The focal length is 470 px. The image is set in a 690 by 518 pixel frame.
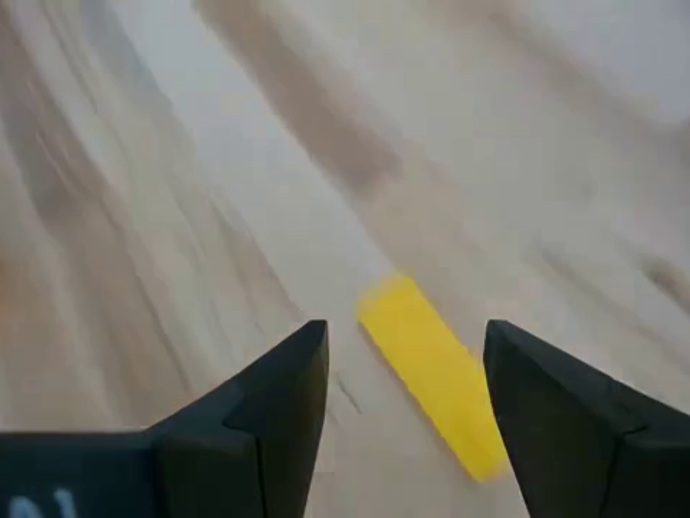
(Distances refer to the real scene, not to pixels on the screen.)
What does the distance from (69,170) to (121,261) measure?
8.8cm

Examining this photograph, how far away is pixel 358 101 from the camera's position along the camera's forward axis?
0.909 feet

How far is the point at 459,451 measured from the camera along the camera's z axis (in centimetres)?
17.7

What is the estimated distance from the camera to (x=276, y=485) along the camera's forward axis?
0.066 meters

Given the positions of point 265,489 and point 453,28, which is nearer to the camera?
point 265,489

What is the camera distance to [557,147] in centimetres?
23.4

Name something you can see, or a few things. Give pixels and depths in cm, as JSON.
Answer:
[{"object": "yellow bar", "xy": [431, 373], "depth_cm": 19.2}]

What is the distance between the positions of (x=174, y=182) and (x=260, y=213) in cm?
6.3

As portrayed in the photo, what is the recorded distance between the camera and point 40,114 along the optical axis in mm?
333

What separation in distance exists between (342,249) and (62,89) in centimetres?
25.7

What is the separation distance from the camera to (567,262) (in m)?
0.207

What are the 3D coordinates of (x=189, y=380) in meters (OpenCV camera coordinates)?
(-0.073, 0.057, 0.220)

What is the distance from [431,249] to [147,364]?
0.487 feet

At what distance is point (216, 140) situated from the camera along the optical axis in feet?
0.942

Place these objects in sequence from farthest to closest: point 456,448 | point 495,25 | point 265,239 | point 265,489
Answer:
point 495,25 → point 265,239 → point 456,448 → point 265,489

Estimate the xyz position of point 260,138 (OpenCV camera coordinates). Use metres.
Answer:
(-0.050, -0.071, 0.279)

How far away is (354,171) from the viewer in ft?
0.833

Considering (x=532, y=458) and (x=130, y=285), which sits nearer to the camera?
(x=532, y=458)
